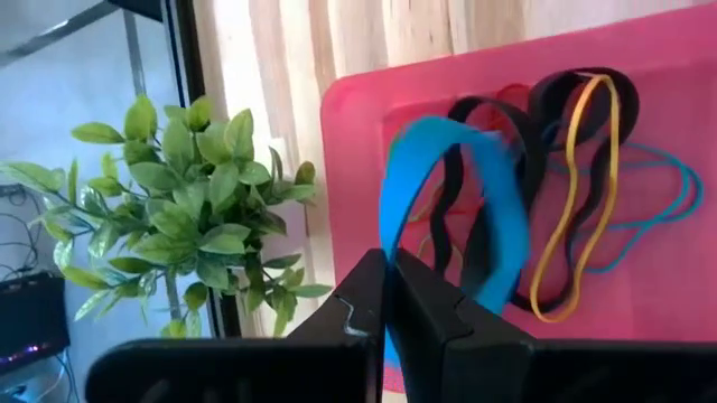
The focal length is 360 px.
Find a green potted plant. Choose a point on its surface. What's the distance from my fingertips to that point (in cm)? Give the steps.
Where the fingertips would meet: pixel (394, 268), depth ≈ 11.0 cm
Green potted plant: pixel (180, 223), depth ≈ 17.6 cm
Forward = object depth − fingertip depth = 17.6 − 11.0 = 6.6 cm
Right of the fingertips ≈ -9.8 cm
Down from the fingertips ≈ -1.0 cm
Distance = √(forward² + right² + down²) = √(6.6² + (-9.8)² + (-1.0)²) = 11.9 cm
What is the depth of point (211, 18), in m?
0.328
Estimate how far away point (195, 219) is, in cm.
17.9
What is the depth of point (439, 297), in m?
0.073
